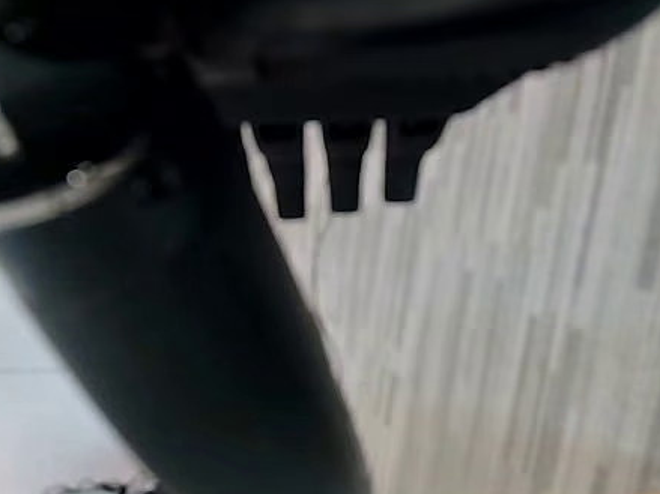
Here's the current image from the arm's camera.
Is point column 544, row 216 nearer the camera than point column 245, row 307 is? Reply YES or NO. NO
What's the distance from my viewpoint to point column 262, row 356 in cm? Tell me briefly. It's about 8.0 cm away.
how about point column 486, row 392, is it farther than 170 cm from the camera
Reply YES or NO. NO
What's the depth of point column 535, row 347 in this frame in cm? Tell me briefly. Depth: 106.6 cm.
